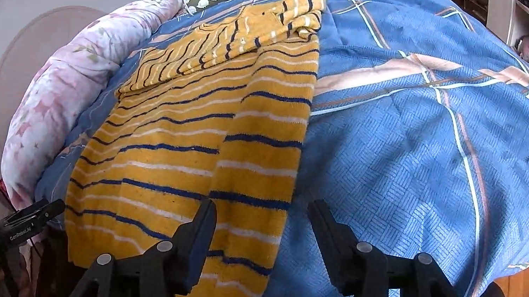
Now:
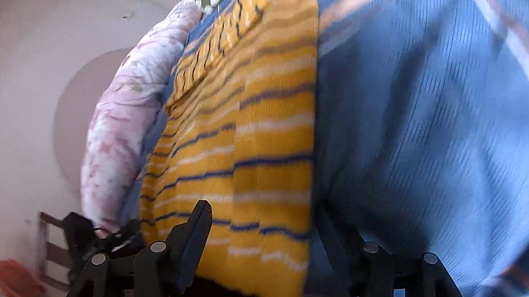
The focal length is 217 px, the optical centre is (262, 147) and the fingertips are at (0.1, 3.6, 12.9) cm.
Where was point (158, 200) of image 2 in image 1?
[90, 191]
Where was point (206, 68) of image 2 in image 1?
[178, 72]
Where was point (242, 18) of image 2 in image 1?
[236, 41]
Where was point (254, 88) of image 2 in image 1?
[246, 126]
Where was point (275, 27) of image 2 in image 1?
[273, 69]
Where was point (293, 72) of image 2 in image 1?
[286, 125]
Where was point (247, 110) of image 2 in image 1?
[234, 145]
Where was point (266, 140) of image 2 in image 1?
[249, 180]
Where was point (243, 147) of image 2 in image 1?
[226, 179]
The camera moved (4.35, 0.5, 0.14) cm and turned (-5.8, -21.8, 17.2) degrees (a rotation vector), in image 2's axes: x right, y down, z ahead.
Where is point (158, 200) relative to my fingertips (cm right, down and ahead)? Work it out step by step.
Same point in image 1: (90, 191)
Lens distortion: too large to triangulate
Depth ≈ 28.0 cm
Right of the camera ≈ -15.0 cm
Down from the camera ≈ 7.6 cm
Offset = (right, down, depth) - fingertips = (-15.0, 7.6, 28.0) - (0.1, 3.6, 12.9) = (-15.1, 4.0, 15.1) cm
Between the fingers? no
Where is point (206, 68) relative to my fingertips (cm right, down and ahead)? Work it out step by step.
Same point in image 1: (178, 72)
Lens distortion: too large to triangulate
Depth ≈ 32.0 cm
Right of the camera ≈ -9.0 cm
Down from the camera ≈ -12.7 cm
Offset = (right, down, depth) - fingertips = (-9.0, -12.7, 32.0) - (0.1, 3.6, 12.9) = (-9.1, -16.3, 19.1) cm
Between the fingers? no
